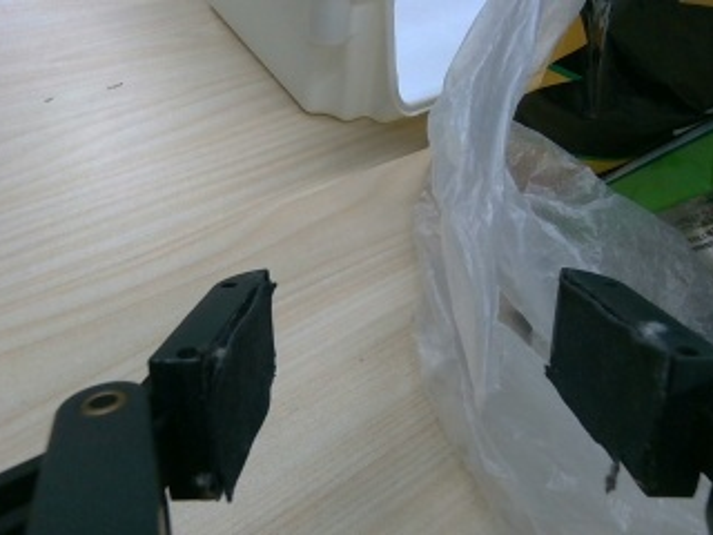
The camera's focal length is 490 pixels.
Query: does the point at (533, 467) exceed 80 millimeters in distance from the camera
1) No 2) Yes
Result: 2
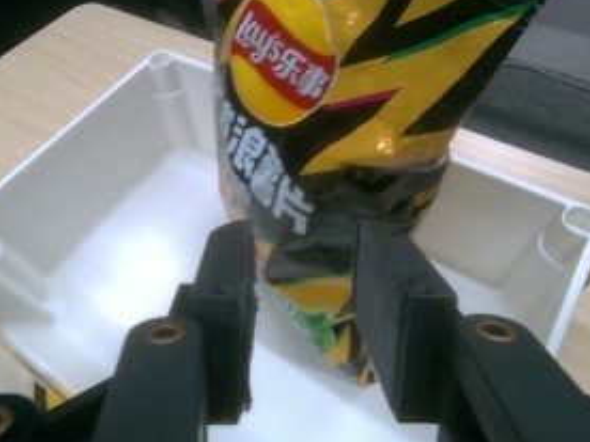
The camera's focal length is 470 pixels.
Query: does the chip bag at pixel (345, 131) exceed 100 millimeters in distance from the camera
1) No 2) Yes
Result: 2
